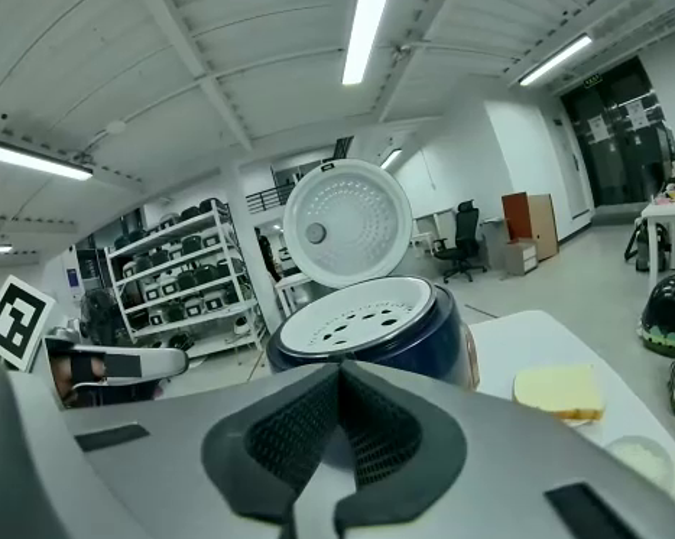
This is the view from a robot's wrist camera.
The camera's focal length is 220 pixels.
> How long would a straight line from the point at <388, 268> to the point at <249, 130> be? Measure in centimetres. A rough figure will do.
Straight line: 315 centimetres.
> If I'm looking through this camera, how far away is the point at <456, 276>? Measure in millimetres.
Roughly 2958 millimetres.
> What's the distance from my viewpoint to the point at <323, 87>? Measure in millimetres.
The depth is 2092 millimetres.
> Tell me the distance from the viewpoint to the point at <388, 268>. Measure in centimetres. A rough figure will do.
It's roughly 43 centimetres from the lens.
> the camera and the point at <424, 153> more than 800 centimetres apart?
no
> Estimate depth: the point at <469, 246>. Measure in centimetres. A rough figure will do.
Approximately 280 centimetres.
